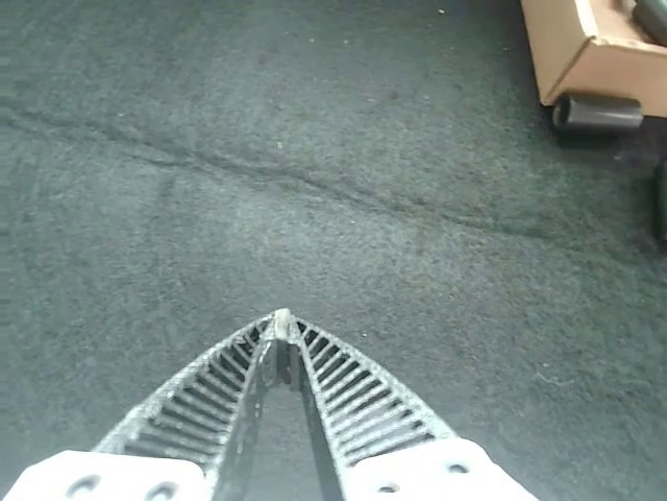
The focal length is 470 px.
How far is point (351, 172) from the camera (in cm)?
20.2
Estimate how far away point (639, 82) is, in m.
0.21
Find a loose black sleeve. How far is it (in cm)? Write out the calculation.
Position in the image: (596, 111)
Endpoints: (598, 95), (598, 133)
Size in the image = 133 - 95 = 38 px
True size ≈ 1.7 cm
Distance = focal length · true size / size in the image = 470 · 1.7 / 38 = 21.0 cm
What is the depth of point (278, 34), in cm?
22.9
